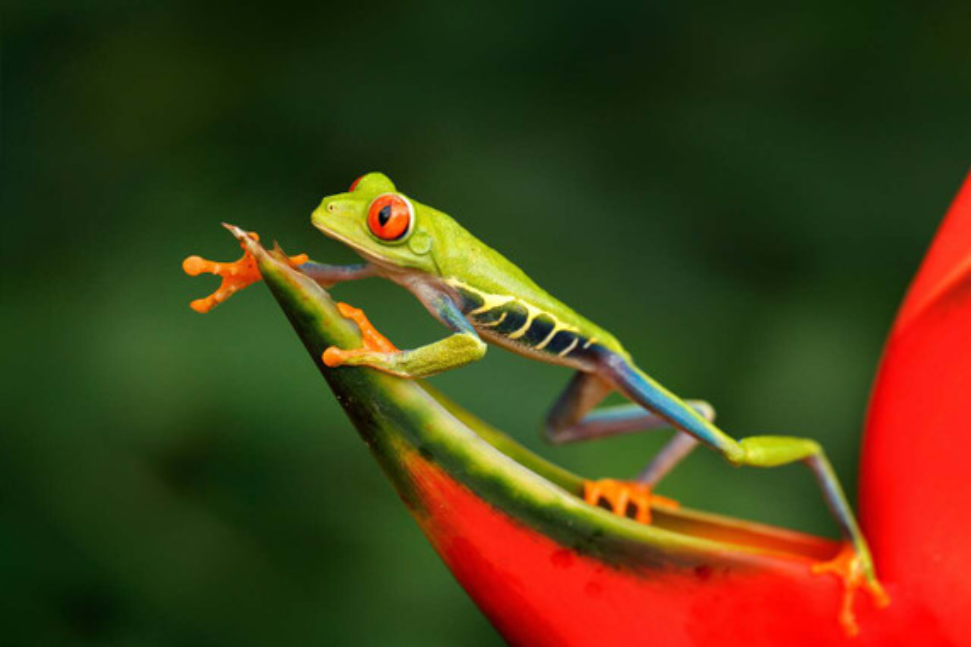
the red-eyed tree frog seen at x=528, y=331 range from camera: 32.6 cm
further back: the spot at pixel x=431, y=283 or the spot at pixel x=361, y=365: the spot at pixel x=431, y=283
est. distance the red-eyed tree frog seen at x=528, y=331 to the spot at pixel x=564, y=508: 4.6 cm
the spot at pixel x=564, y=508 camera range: 28.7 cm
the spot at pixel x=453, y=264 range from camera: 32.5 cm
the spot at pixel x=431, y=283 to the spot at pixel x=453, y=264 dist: 0.5 cm
